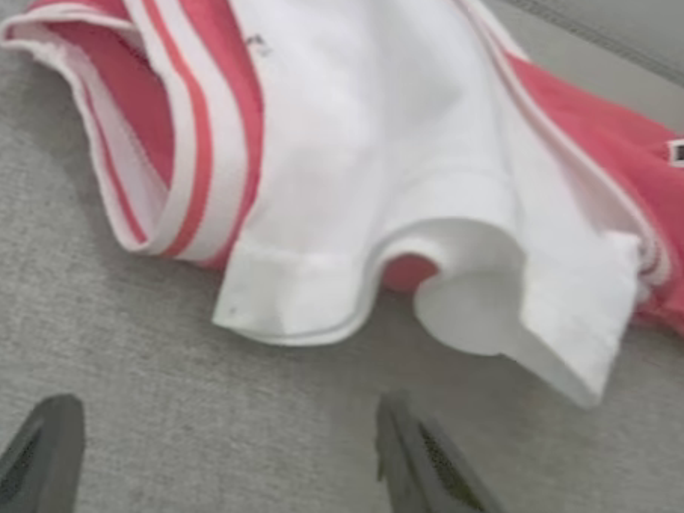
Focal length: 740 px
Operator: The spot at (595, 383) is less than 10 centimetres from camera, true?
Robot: no
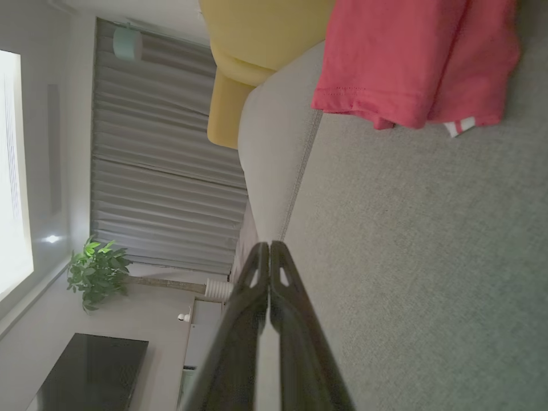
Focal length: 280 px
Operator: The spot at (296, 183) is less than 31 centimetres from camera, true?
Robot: no
